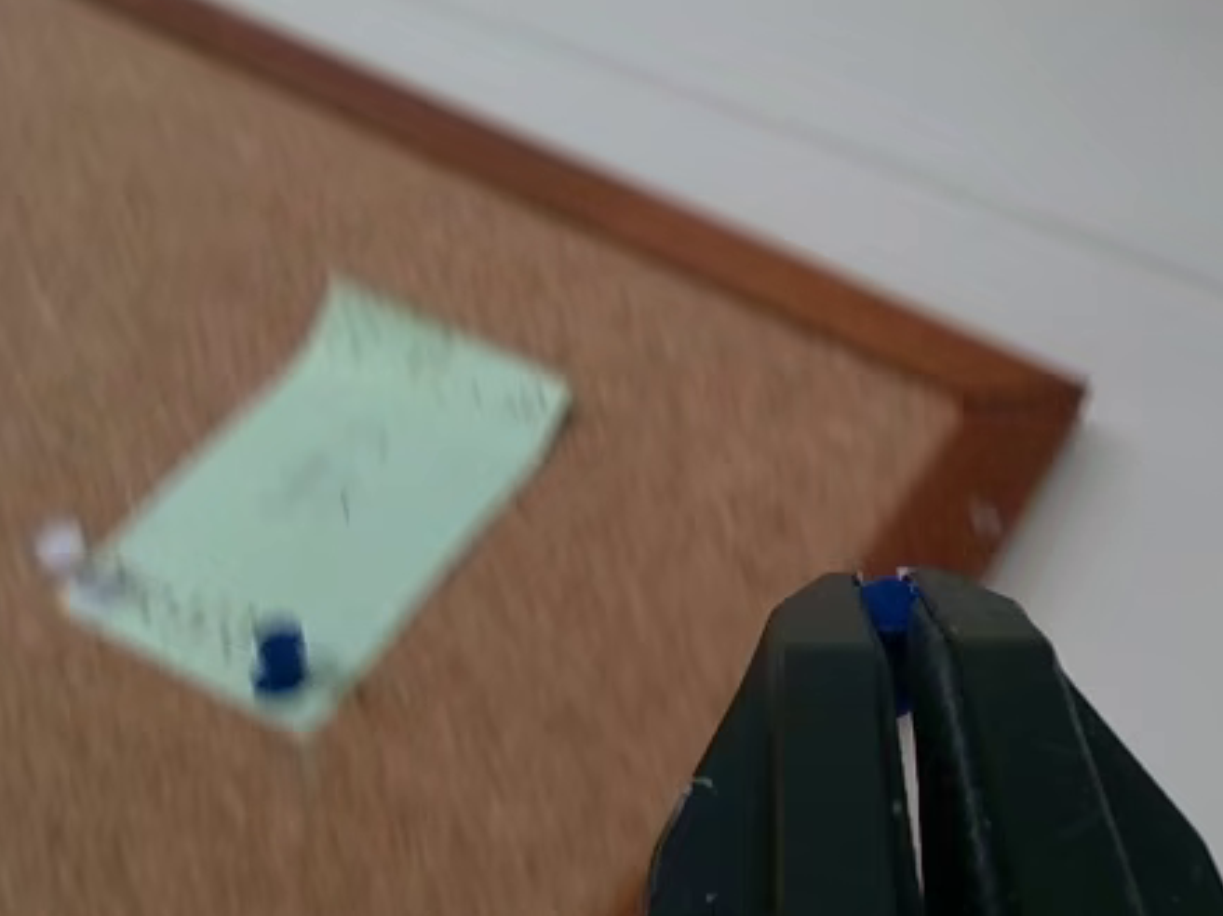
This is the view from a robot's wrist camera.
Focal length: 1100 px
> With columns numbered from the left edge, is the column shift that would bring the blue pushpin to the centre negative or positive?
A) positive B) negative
A) positive
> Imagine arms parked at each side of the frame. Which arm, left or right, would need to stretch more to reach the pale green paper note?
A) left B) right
B) right
